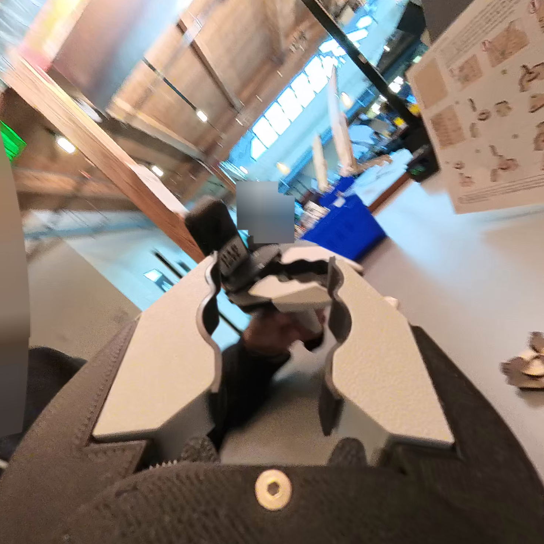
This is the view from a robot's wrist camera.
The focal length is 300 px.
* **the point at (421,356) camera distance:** 0.08 m.
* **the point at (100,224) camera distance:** 4.67 m.
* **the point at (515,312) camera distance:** 0.20 m.
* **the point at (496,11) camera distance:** 0.23 m.
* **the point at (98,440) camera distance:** 0.06 m.
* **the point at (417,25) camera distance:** 2.34 m.
